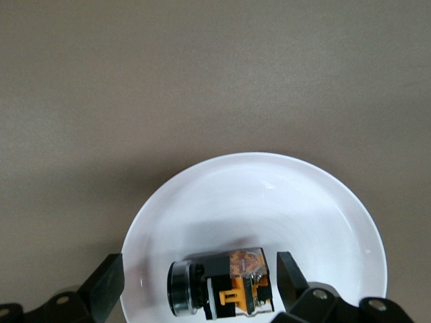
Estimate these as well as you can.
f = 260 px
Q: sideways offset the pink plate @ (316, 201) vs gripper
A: Right: 0.082 m.
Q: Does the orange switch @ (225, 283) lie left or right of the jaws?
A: Right.
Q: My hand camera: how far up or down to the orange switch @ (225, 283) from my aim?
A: Down: 0.019 m.
